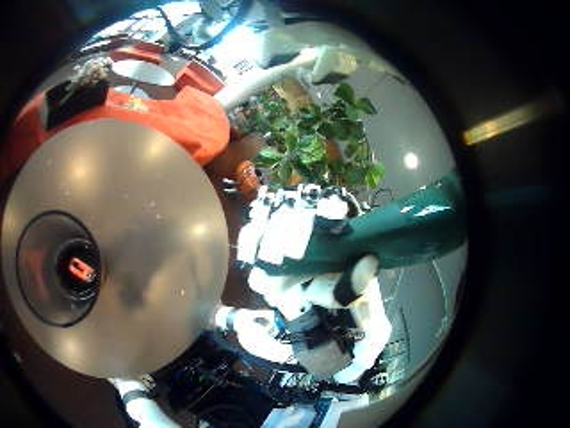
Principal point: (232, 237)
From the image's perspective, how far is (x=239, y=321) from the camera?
1.392 ft

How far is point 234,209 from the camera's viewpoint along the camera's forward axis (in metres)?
2.111

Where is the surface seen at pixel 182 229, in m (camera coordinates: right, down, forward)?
(-0.176, -0.031, 0.468)

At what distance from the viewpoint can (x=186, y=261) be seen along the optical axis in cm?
45.1

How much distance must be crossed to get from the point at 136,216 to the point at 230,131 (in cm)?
298.3

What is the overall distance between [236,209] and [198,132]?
1.252 m

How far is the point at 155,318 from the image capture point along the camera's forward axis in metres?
0.323

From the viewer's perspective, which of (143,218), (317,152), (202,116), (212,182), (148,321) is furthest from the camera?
(212,182)

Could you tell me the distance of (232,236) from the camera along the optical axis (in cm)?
193.6

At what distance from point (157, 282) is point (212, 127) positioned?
1888mm

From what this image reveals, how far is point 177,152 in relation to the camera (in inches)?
19.93

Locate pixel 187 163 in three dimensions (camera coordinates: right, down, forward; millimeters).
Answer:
(-197, -341, 546)

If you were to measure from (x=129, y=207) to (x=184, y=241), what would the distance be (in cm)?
21.6

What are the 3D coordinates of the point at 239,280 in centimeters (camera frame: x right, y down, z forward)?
(12.0, 61.0, 182.0)

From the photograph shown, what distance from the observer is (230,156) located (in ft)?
7.988

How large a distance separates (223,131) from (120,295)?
2.162m

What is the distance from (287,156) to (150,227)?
1002mm

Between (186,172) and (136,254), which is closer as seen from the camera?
(136,254)

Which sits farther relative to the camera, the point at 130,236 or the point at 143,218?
the point at 143,218

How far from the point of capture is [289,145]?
0.805m

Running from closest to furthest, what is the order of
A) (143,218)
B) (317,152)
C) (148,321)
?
(148,321) < (143,218) < (317,152)

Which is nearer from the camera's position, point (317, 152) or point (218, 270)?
point (218, 270)

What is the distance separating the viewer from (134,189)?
1.157 feet
